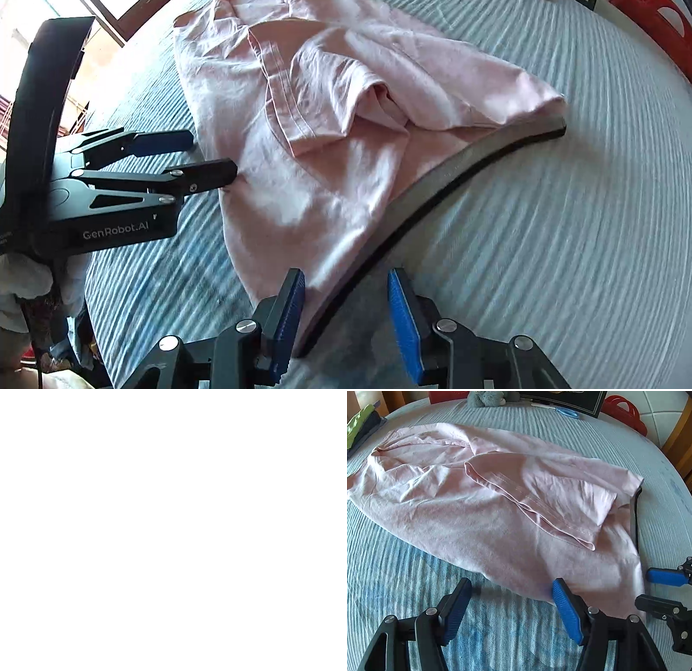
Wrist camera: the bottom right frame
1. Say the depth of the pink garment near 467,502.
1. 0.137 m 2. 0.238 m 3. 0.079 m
1
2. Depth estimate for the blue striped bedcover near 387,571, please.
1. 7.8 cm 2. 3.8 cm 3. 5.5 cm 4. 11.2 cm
4
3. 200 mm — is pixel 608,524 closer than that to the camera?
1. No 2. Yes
2
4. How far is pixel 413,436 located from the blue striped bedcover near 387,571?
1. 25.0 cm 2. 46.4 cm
1
